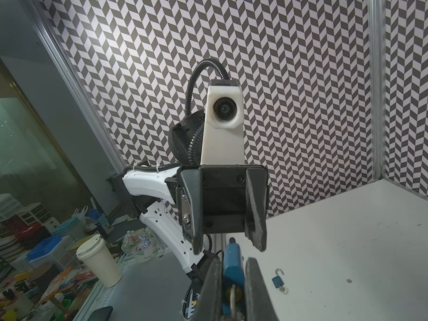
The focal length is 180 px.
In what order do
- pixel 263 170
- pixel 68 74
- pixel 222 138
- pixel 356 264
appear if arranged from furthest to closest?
pixel 68 74
pixel 356 264
pixel 222 138
pixel 263 170

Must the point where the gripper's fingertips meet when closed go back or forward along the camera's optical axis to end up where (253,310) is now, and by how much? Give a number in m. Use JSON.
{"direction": "back", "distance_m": 0.039}

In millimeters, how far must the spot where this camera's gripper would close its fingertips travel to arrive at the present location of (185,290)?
596

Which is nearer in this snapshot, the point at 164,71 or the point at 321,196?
the point at 164,71

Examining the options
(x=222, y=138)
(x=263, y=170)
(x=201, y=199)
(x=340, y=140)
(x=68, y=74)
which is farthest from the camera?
(x=340, y=140)

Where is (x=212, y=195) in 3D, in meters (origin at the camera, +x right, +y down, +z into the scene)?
(0.000, 0.034, 0.184)

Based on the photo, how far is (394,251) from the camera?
430mm

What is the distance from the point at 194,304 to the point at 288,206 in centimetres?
52.0

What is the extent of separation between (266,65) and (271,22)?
11.9 cm

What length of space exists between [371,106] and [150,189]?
0.82 metres

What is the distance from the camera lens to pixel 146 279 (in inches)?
26.42

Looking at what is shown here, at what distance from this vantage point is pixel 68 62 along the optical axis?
61.9 centimetres

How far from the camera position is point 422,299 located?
0.33 metres

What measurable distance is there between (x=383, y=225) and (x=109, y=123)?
3.171 ft

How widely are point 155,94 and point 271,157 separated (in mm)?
484

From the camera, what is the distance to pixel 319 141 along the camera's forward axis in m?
0.69

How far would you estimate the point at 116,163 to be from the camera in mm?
708

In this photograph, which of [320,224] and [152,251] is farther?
[152,251]

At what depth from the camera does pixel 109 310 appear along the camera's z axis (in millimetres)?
604

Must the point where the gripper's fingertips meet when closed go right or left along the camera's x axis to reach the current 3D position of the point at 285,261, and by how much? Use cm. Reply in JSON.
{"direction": "right", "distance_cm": 21.5}

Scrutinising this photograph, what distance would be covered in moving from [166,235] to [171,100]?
0.43 metres

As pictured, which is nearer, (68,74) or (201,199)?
(201,199)

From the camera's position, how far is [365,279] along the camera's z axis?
401 millimetres

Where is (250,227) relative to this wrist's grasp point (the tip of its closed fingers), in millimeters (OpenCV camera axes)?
(25, -1, 58)

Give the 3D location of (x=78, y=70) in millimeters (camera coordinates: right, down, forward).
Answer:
(-429, -266, 630)

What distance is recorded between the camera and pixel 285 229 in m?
0.64

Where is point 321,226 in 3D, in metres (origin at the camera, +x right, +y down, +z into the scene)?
(0.381, 0.219, 0.591)
